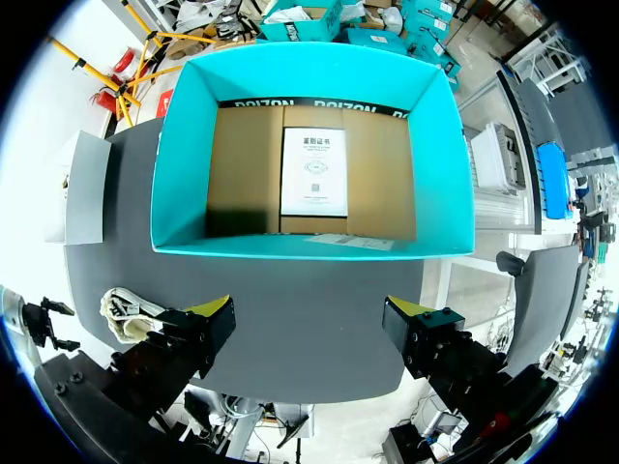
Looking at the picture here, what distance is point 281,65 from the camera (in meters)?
0.24

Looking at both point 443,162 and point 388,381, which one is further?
point 388,381

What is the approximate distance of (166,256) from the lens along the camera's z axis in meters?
0.34

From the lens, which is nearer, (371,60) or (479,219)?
(371,60)

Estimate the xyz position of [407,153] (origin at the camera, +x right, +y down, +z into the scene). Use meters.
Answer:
(0.188, -0.150, 0.347)

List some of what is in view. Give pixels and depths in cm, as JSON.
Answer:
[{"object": "white printed card", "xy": [315, 172], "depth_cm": 34.8}]

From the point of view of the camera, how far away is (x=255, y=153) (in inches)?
13.56

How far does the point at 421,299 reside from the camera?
3.616ft

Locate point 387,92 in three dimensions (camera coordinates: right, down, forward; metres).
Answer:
(0.134, -0.242, 0.281)

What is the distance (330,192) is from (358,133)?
12.8 cm

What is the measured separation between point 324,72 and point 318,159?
6.17 inches

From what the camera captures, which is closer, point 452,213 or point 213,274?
point 452,213

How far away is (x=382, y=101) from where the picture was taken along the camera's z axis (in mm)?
308

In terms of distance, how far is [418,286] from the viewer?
355 millimetres

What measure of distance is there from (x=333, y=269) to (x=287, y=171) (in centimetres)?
18.8

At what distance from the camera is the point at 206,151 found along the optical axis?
31.9 centimetres

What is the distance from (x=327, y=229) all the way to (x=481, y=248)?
1.27 meters

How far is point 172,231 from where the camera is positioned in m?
0.23
